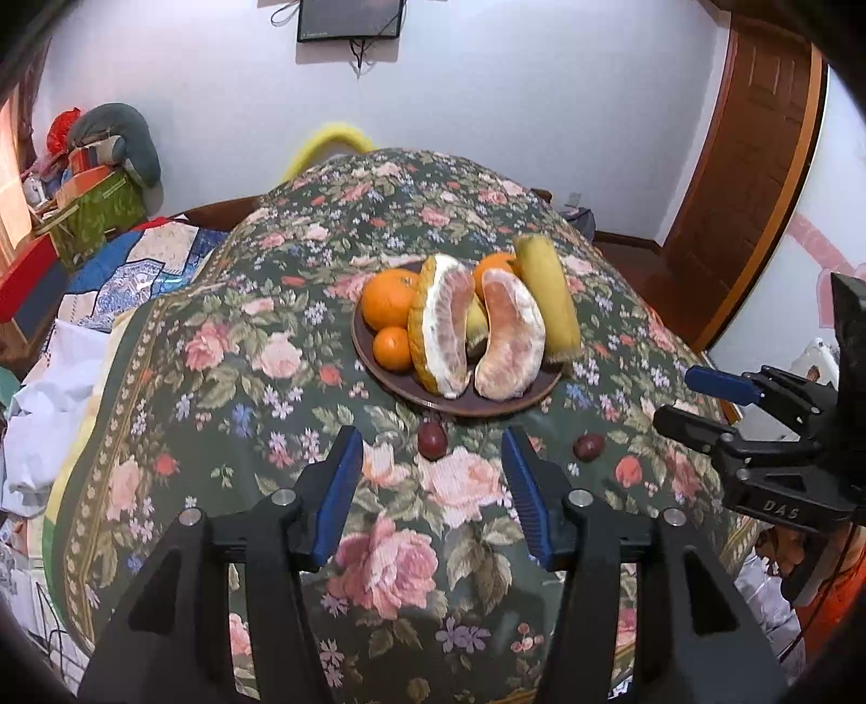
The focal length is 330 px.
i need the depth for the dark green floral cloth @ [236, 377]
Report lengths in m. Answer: 0.222 m
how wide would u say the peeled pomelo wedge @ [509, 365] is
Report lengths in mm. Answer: 44 mm
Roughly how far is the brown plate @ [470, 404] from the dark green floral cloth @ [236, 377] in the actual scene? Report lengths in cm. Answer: 18.0 cm
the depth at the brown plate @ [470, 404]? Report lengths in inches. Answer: 9.6 in
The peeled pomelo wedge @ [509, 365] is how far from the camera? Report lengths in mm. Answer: 246 mm
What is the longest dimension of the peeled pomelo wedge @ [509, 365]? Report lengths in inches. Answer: 3.7 in
